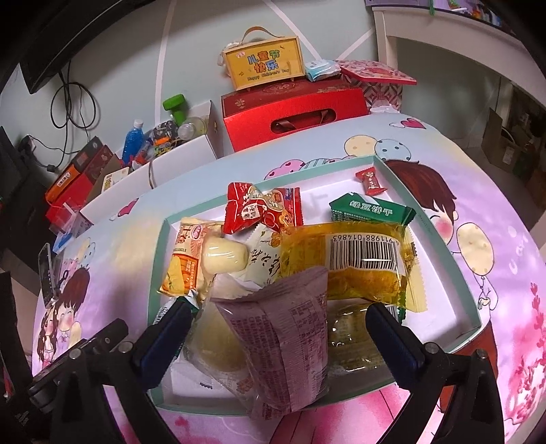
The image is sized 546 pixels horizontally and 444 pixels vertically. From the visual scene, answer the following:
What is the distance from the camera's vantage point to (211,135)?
39.7 centimetres

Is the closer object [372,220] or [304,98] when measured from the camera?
[372,220]

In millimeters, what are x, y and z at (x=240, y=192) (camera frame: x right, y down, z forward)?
(-41, -54, 228)

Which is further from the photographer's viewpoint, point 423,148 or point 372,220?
point 423,148

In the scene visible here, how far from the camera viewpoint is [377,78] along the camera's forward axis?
34.7 centimetres

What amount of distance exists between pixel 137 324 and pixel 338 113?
0.54m

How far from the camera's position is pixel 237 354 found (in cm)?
13.2

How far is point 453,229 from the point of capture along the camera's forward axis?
0.565 ft

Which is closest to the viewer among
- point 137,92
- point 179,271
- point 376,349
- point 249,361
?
point 249,361

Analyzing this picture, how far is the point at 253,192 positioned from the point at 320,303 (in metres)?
0.14

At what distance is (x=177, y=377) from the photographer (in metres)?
0.16

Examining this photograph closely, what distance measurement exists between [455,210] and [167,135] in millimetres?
690

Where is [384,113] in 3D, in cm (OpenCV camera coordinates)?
(22.1, -26.2, 33.3)

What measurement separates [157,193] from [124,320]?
240 millimetres

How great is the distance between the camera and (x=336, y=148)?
29.5cm

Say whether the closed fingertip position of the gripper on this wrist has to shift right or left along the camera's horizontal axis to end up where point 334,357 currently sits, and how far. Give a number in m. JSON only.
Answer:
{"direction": "right", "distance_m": 0.040}

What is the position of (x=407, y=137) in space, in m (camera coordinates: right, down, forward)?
(0.219, -0.174, 0.270)

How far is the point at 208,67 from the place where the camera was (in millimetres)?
446

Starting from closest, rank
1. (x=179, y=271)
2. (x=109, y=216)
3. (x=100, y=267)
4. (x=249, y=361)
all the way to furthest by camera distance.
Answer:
(x=249, y=361)
(x=179, y=271)
(x=100, y=267)
(x=109, y=216)

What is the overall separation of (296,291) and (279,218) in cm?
12.1

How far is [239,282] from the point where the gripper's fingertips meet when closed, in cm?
7.7

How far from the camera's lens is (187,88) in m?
0.48

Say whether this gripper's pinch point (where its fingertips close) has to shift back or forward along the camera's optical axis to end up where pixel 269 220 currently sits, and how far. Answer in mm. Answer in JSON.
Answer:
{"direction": "forward", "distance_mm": 84}

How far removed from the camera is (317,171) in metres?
0.24

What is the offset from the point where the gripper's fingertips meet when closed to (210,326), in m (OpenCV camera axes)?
(-0.051, 0.028, 0.014)

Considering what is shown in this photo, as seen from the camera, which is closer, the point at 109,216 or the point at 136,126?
the point at 109,216
